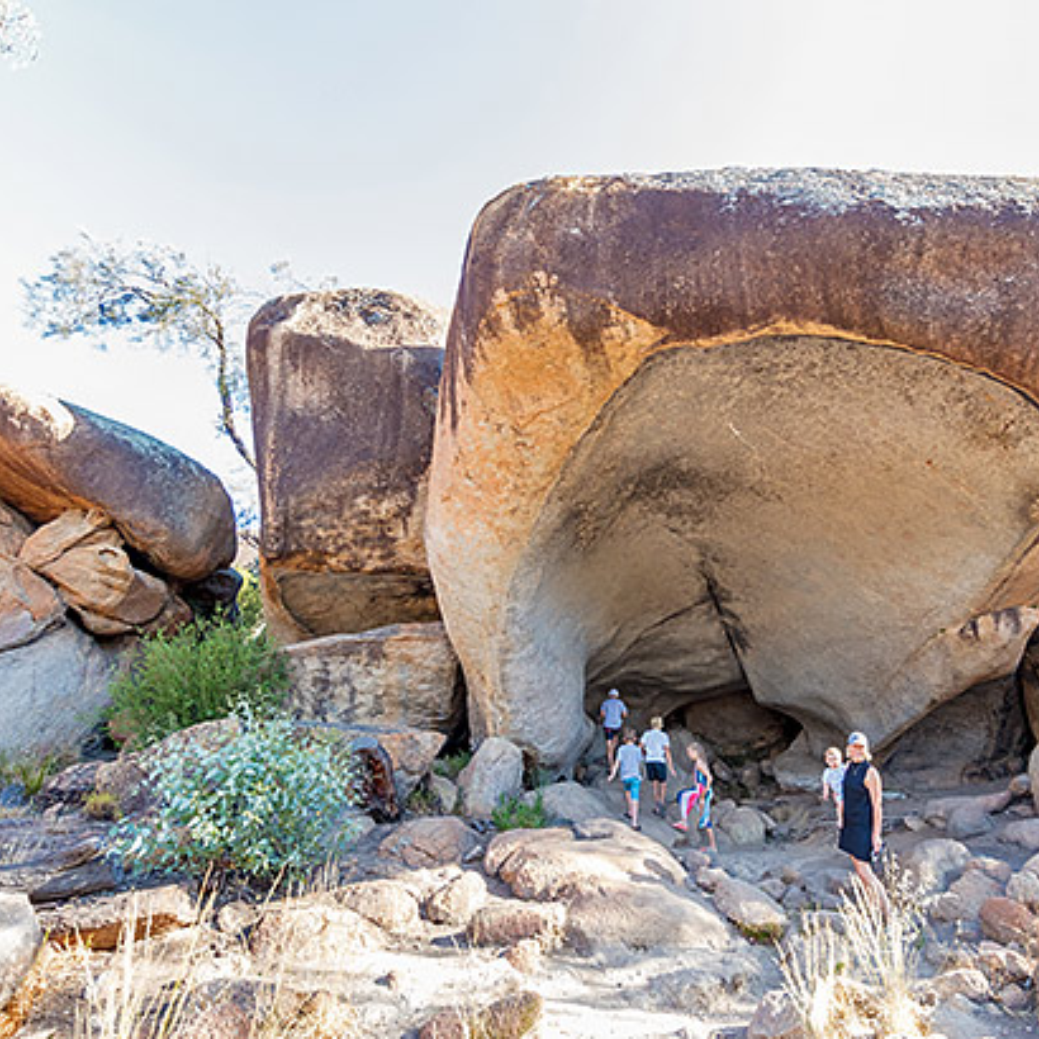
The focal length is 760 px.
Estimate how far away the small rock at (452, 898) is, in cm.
406.2
